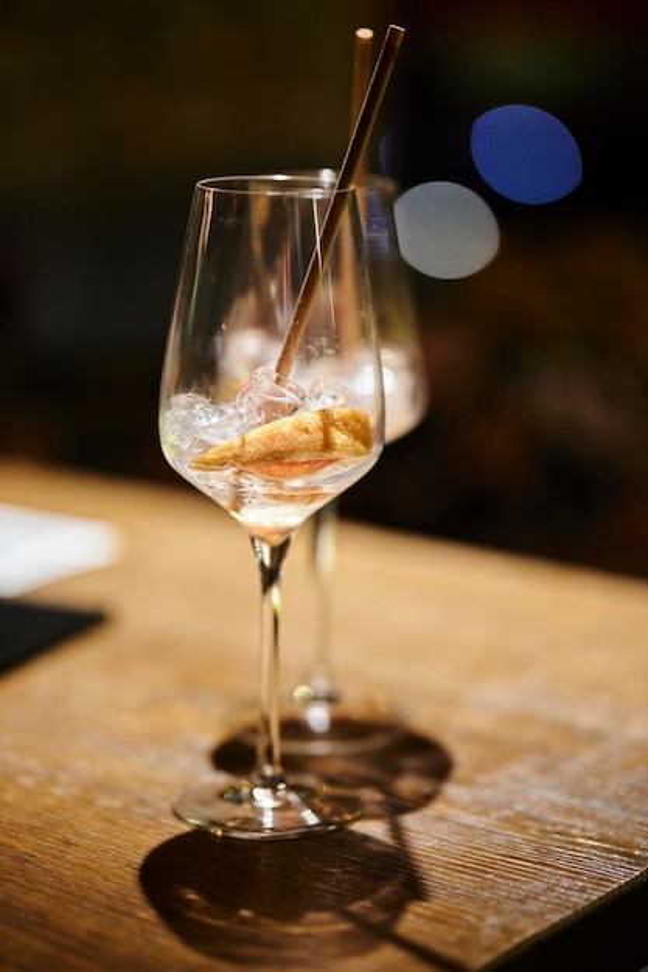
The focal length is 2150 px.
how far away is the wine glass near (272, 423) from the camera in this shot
~70 centimeters
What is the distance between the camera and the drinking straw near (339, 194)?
~71 centimeters
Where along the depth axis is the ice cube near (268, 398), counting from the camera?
~71 centimeters
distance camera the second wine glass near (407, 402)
~89 centimeters
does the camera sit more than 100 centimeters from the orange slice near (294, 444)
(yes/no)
No
